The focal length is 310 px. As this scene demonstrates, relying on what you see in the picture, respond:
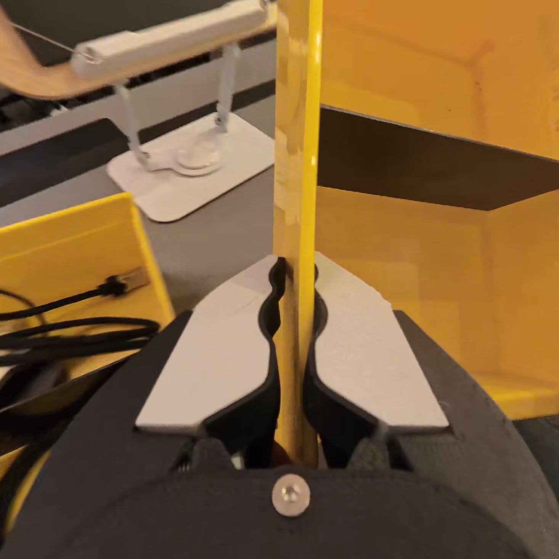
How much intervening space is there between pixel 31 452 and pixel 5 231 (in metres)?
0.18

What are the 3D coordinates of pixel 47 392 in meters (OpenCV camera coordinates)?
(-0.164, 0.080, 0.227)

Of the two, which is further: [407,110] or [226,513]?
[407,110]

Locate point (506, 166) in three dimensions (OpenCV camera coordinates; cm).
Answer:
(13.6, -6.8, 17.7)

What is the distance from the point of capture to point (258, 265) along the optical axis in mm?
116

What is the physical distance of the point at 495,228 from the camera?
0.23m

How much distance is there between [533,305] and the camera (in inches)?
8.30

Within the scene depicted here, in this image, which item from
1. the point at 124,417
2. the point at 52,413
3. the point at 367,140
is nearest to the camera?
the point at 124,417

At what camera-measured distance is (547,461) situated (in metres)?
0.28

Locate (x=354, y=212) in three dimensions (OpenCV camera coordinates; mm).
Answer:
(52, -46, 206)

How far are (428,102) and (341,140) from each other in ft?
0.43

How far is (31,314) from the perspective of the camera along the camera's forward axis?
0.973ft

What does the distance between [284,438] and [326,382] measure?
73 mm

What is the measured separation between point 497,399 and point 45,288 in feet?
1.27

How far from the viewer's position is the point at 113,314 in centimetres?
33.3

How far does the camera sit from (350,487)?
0.161 ft

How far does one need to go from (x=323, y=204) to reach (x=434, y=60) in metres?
0.16

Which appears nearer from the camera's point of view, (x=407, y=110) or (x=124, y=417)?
(x=124, y=417)

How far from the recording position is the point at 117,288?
0.33m

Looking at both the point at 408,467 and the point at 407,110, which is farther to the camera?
the point at 407,110

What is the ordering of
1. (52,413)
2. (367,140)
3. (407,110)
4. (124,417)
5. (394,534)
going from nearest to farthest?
1. (394,534)
2. (124,417)
3. (367,140)
4. (407,110)
5. (52,413)

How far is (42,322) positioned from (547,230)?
1.426ft

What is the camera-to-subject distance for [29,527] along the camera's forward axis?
0.166 ft
